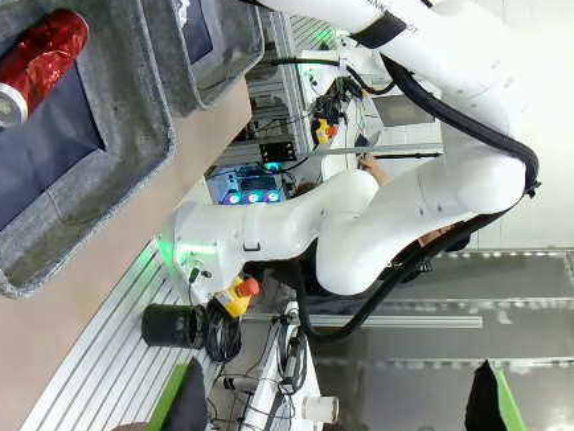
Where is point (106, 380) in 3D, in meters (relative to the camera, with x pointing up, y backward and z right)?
(-0.265, -0.723, -0.301)

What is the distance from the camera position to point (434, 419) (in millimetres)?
2835

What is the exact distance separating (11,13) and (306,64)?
60.57 inches

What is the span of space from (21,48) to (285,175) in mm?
1726

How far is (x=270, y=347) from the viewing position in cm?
118.3

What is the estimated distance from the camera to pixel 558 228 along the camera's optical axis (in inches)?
136.40

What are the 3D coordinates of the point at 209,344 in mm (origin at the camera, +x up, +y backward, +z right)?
(-288, -1049, -177)

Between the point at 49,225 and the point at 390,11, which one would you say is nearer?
the point at 390,11

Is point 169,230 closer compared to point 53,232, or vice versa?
point 53,232

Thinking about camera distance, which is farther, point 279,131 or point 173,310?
point 279,131

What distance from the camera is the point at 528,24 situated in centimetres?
272.3

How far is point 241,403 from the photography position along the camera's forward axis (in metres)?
1.08

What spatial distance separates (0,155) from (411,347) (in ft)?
10.81

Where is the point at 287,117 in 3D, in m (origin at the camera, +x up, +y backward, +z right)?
(0.408, -1.962, 0.001)

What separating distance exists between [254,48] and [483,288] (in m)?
3.32

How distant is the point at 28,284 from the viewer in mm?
335

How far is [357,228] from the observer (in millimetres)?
789

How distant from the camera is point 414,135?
124.19 inches

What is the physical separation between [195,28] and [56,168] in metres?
0.39

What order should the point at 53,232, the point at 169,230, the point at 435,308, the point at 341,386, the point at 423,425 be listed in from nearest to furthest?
the point at 53,232 → the point at 169,230 → the point at 423,425 → the point at 341,386 → the point at 435,308

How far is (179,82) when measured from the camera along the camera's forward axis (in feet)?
1.89

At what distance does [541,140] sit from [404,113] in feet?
4.31

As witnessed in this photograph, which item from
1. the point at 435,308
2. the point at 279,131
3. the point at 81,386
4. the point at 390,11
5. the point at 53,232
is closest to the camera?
the point at 390,11
